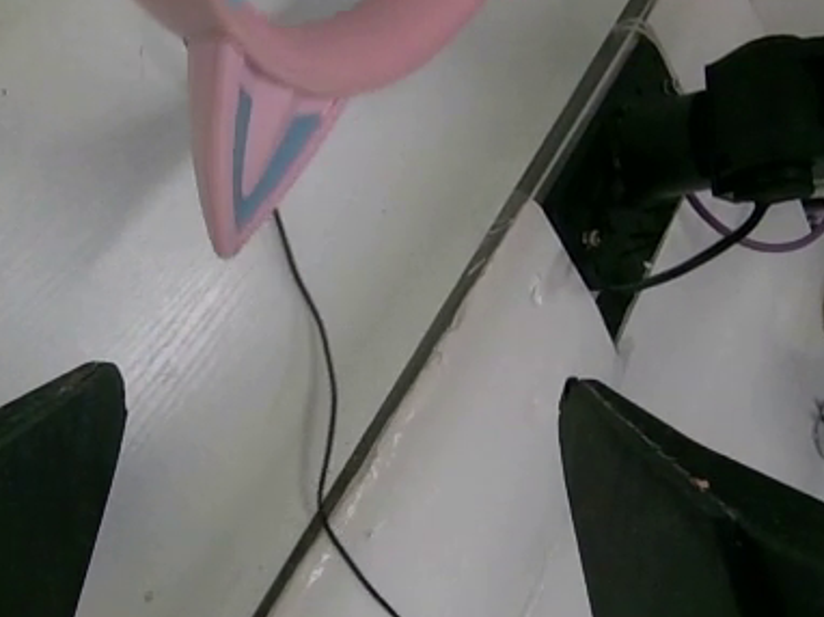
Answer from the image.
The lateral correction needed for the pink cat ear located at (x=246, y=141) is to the left.
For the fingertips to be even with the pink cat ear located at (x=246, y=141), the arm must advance 7.3 cm.
